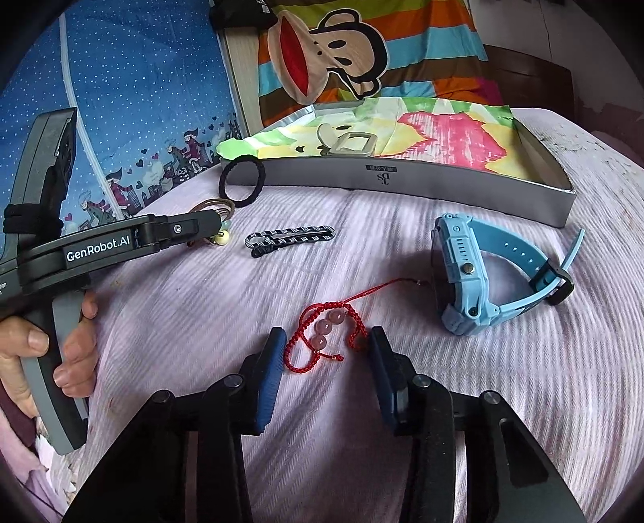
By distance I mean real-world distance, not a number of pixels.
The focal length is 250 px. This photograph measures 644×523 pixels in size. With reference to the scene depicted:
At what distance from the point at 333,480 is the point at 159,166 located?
98.0 cm

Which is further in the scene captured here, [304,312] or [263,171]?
[263,171]

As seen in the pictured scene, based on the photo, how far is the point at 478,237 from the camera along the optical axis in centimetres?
11.1

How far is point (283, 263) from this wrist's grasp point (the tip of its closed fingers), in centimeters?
5.2

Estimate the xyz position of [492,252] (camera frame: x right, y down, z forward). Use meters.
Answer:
(0.094, -0.010, 0.115)

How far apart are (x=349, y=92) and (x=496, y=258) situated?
50.90 inches

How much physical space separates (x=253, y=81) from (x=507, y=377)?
61.02 inches

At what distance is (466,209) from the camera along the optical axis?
15.2 centimetres

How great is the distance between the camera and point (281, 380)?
103 millimetres

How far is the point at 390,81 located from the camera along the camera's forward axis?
3.209 ft

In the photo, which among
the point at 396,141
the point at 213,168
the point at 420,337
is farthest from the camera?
the point at 213,168

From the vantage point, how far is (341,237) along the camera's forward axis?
0.154 meters

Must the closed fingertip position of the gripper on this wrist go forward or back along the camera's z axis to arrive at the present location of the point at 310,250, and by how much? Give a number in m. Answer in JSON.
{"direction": "forward", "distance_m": 0.022}

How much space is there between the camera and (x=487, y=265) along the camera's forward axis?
114mm

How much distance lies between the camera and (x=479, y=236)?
11.1cm

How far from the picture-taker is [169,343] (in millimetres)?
110

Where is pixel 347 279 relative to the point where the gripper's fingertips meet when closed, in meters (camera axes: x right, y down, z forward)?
(0.012, -0.032, 0.003)

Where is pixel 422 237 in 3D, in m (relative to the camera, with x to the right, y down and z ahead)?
(0.061, -0.021, 0.142)

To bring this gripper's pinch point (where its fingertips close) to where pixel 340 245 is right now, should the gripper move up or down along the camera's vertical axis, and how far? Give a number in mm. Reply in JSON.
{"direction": "up", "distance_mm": 52}

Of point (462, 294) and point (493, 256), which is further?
point (493, 256)

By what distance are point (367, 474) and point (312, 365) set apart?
0.181ft

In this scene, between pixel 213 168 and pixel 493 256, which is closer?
pixel 493 256

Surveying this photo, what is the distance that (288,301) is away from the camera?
0.130 metres

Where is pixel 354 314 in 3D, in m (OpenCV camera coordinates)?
(0.015, 0.021, 0.117)

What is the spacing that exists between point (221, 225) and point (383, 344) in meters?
0.134

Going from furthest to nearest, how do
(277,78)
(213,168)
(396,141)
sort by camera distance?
(277,78), (213,168), (396,141)

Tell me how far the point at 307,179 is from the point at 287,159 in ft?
0.083
